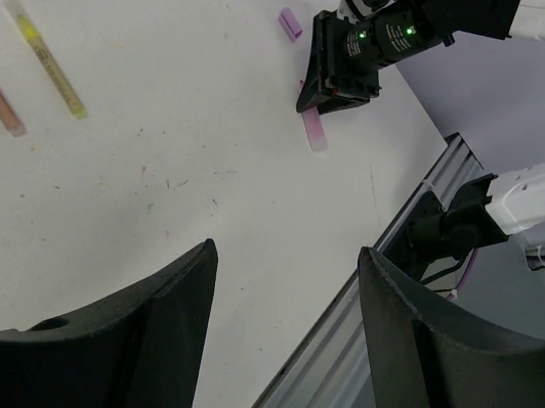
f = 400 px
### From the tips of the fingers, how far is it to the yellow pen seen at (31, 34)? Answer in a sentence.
The separation between the fingertips and the yellow pen seen at (31, 34) measures 374 mm.

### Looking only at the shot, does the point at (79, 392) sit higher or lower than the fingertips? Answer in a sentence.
In the shot, the point at (79, 392) appears lower than the fingertips.

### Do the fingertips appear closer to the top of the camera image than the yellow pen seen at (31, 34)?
No.

